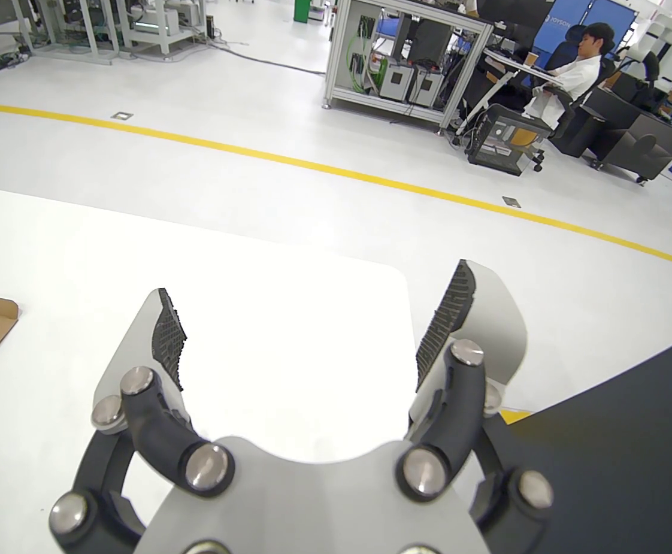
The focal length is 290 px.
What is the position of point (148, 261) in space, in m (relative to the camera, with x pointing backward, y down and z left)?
(-0.376, -0.020, 0.260)

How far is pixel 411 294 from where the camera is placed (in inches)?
52.82

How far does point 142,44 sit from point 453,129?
11.706ft

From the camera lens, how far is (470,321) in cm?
9.2

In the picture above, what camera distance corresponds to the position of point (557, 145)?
3265mm

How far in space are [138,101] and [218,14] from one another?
13.238 ft

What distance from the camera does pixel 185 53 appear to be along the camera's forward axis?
10.031 feet

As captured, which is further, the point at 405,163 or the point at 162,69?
the point at 162,69

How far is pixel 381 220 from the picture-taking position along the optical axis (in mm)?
1661

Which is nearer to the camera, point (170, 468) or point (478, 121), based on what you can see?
point (170, 468)

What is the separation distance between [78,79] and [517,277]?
375.5cm

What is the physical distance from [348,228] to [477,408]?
1.512 m

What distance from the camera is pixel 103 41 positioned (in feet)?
9.322

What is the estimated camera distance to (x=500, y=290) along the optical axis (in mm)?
98

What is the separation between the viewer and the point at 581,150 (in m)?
3.165

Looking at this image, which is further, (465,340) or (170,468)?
(465,340)

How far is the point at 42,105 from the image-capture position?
74.04 inches

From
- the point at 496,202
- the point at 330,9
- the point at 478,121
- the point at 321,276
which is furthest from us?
the point at 330,9

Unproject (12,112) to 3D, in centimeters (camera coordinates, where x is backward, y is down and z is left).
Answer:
(-177.1, -119.9, 234.6)

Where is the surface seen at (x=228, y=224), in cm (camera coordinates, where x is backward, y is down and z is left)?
(-140.6, -25.4, 55.1)

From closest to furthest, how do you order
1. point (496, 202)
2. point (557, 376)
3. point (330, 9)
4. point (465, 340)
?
point (465, 340) → point (557, 376) → point (496, 202) → point (330, 9)

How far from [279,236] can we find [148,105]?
1773 millimetres

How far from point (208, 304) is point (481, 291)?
33.3 centimetres
